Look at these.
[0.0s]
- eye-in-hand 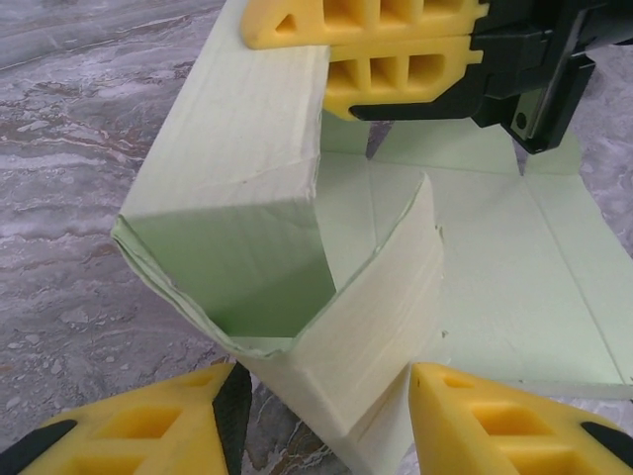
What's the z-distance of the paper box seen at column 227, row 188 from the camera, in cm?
About 7.2 cm.
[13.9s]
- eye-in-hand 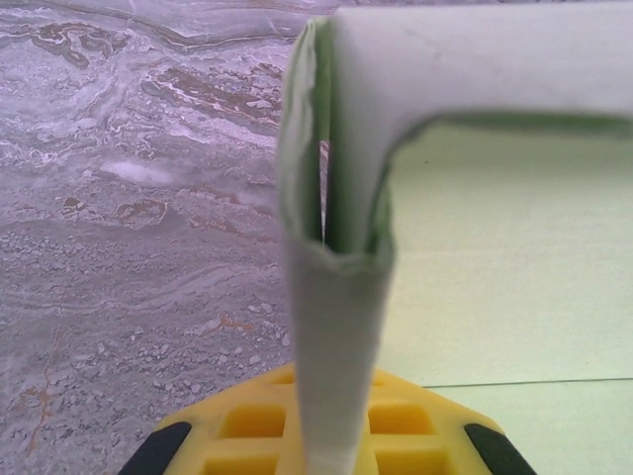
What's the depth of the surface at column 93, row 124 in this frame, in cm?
Around 20.7 cm.
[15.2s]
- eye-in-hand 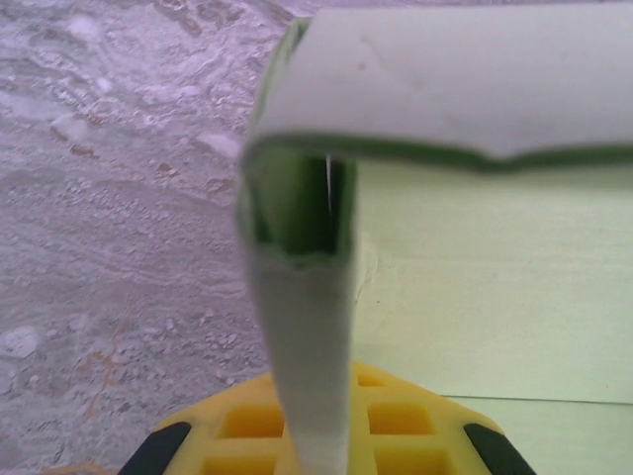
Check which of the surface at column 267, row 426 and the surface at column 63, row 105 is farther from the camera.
The surface at column 63, row 105, by depth.
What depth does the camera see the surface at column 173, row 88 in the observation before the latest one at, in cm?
Estimated at 24.2 cm.
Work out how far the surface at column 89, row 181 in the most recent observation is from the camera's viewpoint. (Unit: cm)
Estimated at 15.9 cm.
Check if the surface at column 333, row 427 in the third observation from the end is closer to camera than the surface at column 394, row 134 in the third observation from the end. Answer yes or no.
yes
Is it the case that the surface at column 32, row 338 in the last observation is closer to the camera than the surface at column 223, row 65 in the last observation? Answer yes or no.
yes
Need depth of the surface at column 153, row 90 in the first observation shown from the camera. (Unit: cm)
The camera is 26.9 cm from the surface at column 153, row 90 in the first observation shown.
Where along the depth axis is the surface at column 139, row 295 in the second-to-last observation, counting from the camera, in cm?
It's about 15.9 cm away.
